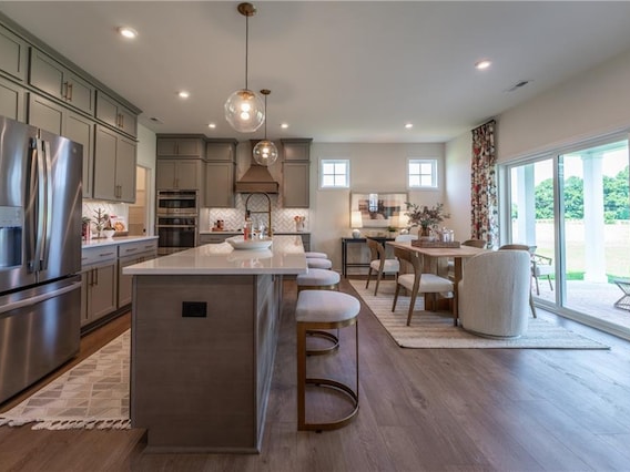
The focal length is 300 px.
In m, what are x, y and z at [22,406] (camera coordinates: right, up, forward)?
(-1.83, -1.06, 1.79)

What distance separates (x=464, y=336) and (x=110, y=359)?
326 centimetres

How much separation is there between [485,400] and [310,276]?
149 cm

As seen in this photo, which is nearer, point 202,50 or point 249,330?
point 249,330

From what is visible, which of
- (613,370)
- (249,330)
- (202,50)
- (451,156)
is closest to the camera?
(249,330)

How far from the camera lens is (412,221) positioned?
13.6 ft

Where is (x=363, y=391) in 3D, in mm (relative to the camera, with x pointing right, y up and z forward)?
(321, -1051, 2009)

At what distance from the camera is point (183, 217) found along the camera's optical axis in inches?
223

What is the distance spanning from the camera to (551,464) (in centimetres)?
143

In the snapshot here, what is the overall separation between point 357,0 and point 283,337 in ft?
9.67

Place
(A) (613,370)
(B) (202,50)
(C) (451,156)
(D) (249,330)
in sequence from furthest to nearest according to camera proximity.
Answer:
(C) (451,156)
(B) (202,50)
(A) (613,370)
(D) (249,330)

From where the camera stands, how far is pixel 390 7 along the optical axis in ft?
7.57

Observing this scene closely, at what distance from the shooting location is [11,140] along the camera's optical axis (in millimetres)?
1842

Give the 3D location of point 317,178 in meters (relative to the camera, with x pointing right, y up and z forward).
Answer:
(0.05, 1.25, 6.48)

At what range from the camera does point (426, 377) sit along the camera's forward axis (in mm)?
2221

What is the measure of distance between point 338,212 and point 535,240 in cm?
347

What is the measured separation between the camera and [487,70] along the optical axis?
3338 millimetres

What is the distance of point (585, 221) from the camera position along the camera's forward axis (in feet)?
11.7

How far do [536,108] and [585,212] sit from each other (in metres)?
1.51

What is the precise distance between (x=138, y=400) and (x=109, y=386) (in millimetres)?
850

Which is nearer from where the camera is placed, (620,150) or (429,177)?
(620,150)

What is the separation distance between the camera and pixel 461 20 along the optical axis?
248cm

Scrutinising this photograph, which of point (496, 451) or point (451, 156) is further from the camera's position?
point (451, 156)
